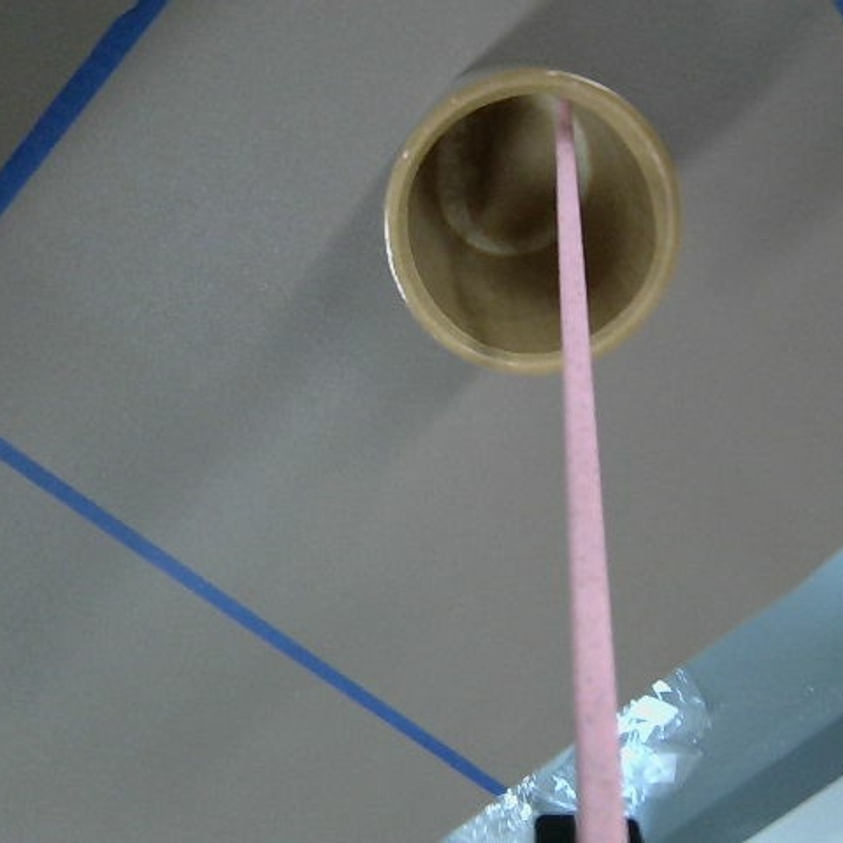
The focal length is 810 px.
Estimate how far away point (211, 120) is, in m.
0.320
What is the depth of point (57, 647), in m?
0.424
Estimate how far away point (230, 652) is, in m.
0.431
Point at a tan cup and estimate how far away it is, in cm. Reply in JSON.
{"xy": [473, 183], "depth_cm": 32.7}
